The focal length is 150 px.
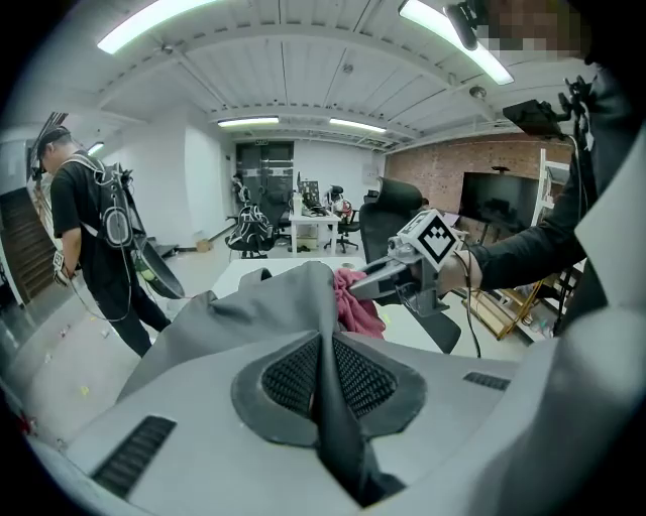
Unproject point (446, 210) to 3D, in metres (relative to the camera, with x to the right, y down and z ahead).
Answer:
(2.485, -0.976, 2.539)

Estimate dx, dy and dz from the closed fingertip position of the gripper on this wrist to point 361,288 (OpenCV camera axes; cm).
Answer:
(4.3, -1.1, 9.4)

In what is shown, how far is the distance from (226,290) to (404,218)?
3.037 ft

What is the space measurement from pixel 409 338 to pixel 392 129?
14.151 ft

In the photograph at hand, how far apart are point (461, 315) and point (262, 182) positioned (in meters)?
5.72

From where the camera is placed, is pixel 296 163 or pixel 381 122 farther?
pixel 296 163

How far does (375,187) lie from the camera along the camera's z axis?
16.449 ft

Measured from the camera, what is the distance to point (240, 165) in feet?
13.61

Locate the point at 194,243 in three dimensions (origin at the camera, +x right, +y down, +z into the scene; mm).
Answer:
(-2560, -288, 2463)

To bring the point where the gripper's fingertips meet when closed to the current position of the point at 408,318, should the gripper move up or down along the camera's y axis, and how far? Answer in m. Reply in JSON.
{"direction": "down", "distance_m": 0.121}

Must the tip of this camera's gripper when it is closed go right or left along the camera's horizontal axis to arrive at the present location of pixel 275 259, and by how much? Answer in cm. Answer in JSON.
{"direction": "left", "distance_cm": 23.8}

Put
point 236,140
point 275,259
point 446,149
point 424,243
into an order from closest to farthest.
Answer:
point 424,243, point 275,259, point 446,149, point 236,140

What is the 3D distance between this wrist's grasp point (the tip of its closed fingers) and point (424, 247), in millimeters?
155

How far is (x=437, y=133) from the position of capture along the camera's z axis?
2364 millimetres

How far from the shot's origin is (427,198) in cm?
301.9

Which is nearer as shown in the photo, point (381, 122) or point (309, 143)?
point (381, 122)

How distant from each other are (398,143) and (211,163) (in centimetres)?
511.7

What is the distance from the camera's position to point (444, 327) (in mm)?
700

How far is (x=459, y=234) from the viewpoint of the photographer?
201.8 cm

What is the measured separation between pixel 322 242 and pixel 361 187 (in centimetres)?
303.6

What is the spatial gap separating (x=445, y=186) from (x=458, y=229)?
1.01 m

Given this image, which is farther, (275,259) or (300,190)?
(300,190)

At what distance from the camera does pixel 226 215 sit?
12.432 ft

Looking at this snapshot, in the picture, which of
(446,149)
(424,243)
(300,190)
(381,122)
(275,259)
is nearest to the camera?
(424,243)

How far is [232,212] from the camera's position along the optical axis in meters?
4.17

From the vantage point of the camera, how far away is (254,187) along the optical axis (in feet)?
14.72

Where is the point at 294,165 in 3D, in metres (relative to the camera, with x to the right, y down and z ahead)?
(-0.966, -2.969, 4.410)
